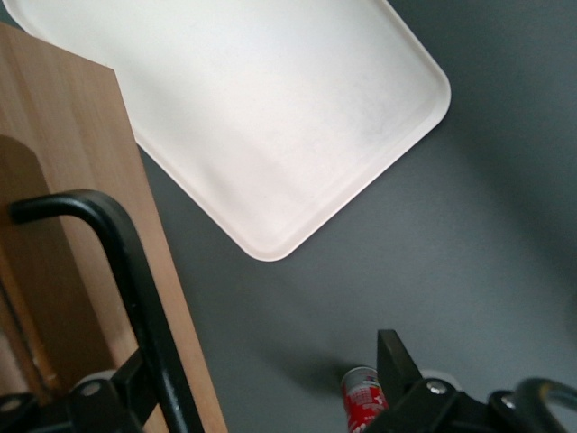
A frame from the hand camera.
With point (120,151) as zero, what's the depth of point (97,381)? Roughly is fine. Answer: approx. -4in
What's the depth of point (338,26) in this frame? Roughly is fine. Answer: approx. 13in
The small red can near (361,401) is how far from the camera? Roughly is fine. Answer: approx. 15in
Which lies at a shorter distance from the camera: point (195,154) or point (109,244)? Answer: point (109,244)
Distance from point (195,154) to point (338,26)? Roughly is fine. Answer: approx. 7in
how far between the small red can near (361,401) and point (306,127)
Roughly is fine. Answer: approx. 12in
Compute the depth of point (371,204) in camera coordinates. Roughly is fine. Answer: approx. 15in
